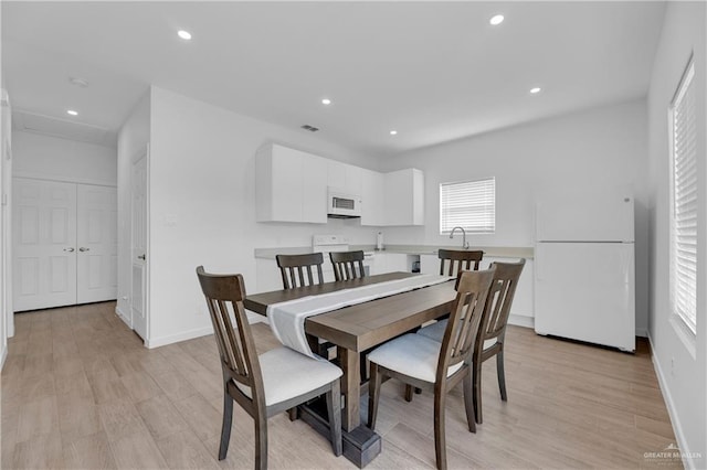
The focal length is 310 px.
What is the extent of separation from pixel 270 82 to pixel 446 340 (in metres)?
2.77

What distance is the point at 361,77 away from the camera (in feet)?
9.39

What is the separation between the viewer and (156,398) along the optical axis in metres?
2.12

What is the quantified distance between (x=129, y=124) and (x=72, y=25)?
1.83 meters

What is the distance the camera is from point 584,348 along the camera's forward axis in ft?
9.94

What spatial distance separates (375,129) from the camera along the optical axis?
14.0ft

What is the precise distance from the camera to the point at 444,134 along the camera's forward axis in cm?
439

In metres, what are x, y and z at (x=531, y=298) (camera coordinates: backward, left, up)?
(-3.55, -2.05, -0.73)

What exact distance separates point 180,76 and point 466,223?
157 inches

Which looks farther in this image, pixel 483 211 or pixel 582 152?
pixel 483 211

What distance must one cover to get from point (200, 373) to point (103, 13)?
267 cm

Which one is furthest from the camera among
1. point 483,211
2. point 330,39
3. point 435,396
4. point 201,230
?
point 483,211

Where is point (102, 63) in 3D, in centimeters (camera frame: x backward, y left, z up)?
(-265, 215, 147)

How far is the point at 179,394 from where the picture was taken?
2.18 m

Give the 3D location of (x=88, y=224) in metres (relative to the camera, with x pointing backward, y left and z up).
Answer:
(-5.05, 4.32, 0.17)

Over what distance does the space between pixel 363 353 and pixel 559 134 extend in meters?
3.65

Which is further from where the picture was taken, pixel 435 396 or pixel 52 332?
pixel 52 332

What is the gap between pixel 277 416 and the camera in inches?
74.6

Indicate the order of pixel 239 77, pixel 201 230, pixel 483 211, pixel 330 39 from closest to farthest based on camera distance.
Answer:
pixel 330 39 → pixel 239 77 → pixel 201 230 → pixel 483 211

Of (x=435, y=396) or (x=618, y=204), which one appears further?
(x=618, y=204)

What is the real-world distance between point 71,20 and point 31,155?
368 cm

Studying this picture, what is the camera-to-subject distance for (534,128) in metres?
4.01

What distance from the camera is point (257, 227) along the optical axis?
3908mm
